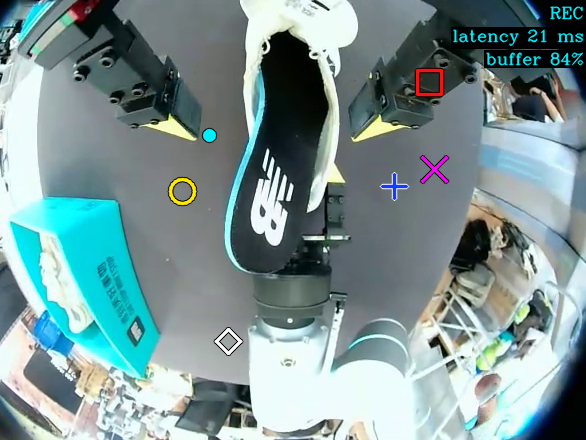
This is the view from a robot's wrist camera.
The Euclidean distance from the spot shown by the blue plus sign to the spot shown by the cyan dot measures 26.9cm.
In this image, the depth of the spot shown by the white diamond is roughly 40.2cm.
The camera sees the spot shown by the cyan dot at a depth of 24.0cm.
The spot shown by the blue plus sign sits 28.5cm from the camera.
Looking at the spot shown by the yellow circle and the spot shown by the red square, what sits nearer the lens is the spot shown by the red square.
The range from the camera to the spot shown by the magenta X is 27.8cm.
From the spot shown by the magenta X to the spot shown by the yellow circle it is 38.8cm.
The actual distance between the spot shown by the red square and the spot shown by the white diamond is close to 51.3cm.
